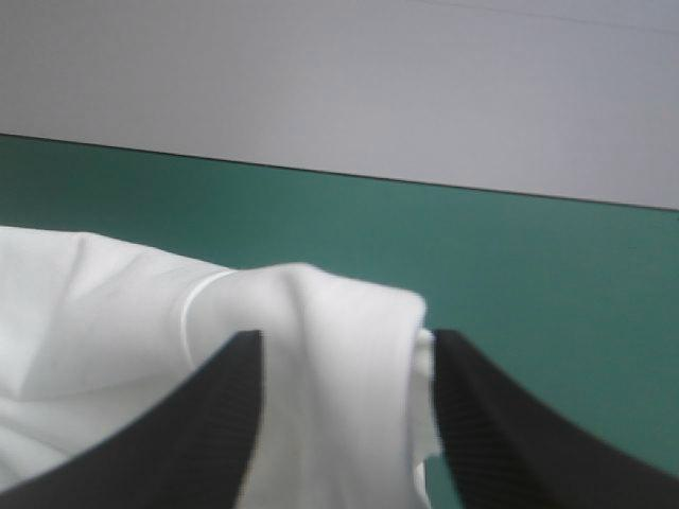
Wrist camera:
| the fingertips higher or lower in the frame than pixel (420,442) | higher |
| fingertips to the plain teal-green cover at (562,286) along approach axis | 174 mm |
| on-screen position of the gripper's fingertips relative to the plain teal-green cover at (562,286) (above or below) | below |
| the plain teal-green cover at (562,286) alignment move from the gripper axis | right: 129 mm / down: 67 mm |
